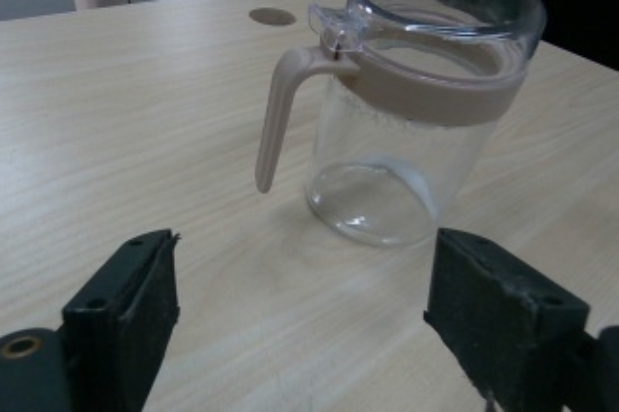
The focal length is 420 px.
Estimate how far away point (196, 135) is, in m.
0.267
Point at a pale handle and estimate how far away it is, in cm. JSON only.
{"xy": [303, 62], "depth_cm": 15.8}
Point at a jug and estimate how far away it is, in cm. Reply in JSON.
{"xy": [422, 56], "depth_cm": 15.2}
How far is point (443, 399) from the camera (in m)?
0.163
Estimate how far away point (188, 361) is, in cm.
16.3
